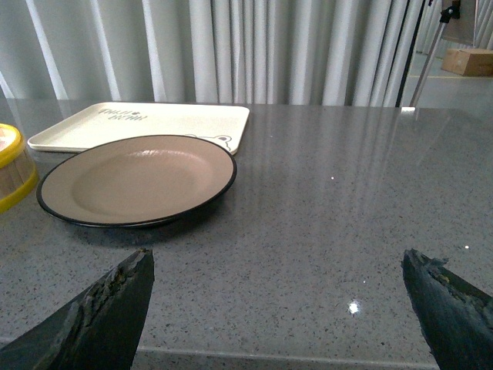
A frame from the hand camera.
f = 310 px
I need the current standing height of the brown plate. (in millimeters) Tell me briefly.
The brown plate stands 48 mm high.
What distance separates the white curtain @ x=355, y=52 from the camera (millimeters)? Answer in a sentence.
The distance from the camera to the white curtain @ x=355, y=52 is 742 mm.
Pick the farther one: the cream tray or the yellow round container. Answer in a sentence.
Ranking the cream tray and the yellow round container by depth, the farther comes out as the cream tray.
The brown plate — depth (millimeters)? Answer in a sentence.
Measured from the camera, the brown plate is 406 mm away.
